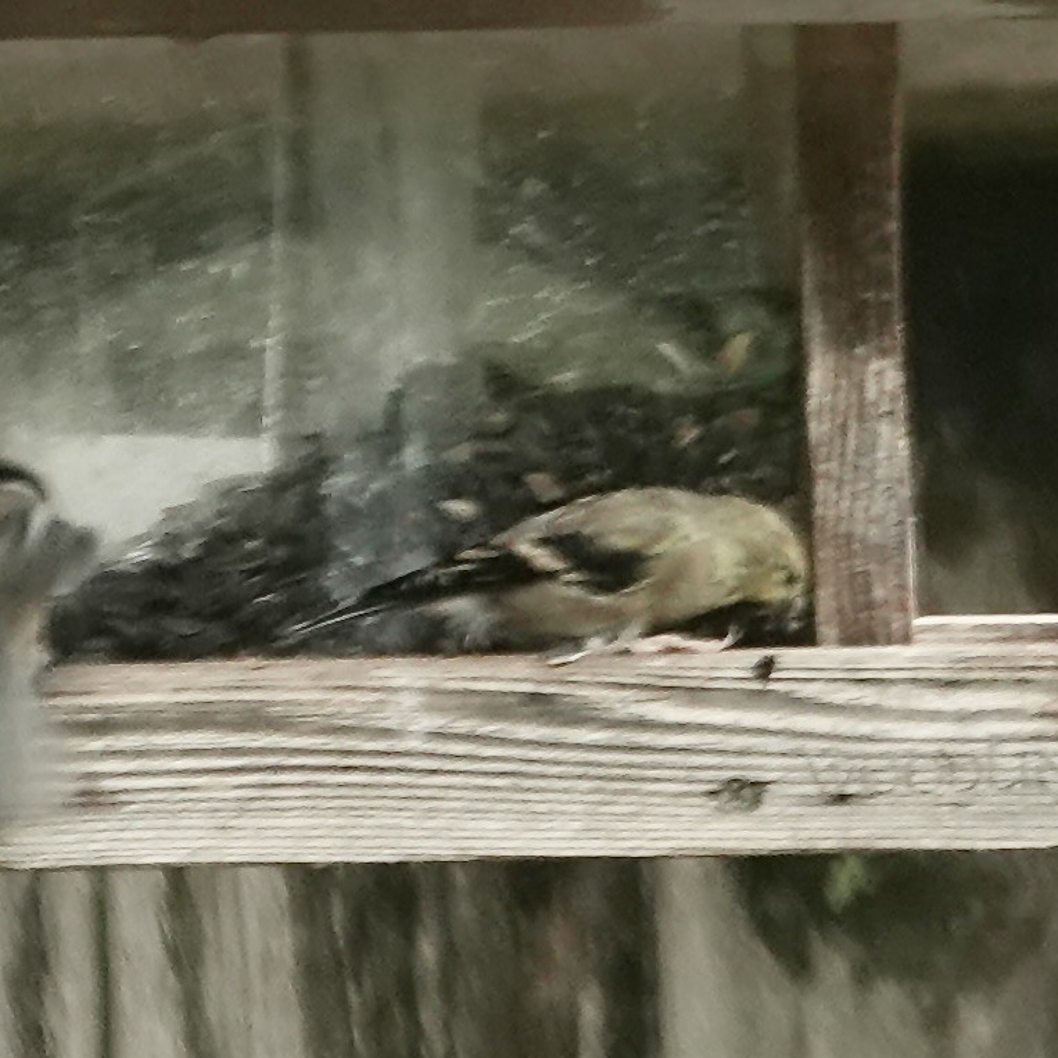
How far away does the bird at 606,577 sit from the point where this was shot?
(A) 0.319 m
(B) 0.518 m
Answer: (B)
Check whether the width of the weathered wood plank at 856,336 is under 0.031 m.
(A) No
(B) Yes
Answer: (B)
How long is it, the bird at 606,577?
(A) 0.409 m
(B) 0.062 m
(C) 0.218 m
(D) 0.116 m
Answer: (D)
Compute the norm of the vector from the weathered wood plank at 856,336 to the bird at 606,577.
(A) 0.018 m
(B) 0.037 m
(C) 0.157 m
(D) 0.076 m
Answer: (D)
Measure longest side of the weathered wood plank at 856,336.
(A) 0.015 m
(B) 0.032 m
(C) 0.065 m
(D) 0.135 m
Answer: (D)
